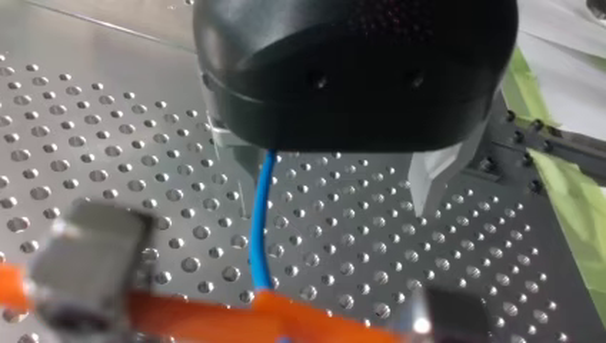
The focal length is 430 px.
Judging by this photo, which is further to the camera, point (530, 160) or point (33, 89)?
point (530, 160)

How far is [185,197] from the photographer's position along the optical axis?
0.238m

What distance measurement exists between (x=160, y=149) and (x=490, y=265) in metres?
0.213

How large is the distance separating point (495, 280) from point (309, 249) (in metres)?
0.117

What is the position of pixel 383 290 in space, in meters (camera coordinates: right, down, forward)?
(0.041, 0.057, 0.236)

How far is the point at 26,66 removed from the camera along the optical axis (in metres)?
0.271

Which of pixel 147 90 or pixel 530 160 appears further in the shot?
pixel 530 160

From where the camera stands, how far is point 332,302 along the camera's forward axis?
0.729 ft

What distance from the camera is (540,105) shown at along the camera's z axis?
17.15 inches

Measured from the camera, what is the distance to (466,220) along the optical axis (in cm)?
29.3

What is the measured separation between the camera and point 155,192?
23.5 cm

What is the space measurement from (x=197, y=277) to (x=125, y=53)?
18.4 centimetres

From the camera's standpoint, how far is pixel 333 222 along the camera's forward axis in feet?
0.851

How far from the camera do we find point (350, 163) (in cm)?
29.7

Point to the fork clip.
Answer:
[92, 263]

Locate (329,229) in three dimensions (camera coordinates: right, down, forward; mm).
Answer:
(12, 26, 253)

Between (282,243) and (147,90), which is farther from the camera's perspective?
(147,90)

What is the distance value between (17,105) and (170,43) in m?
0.119
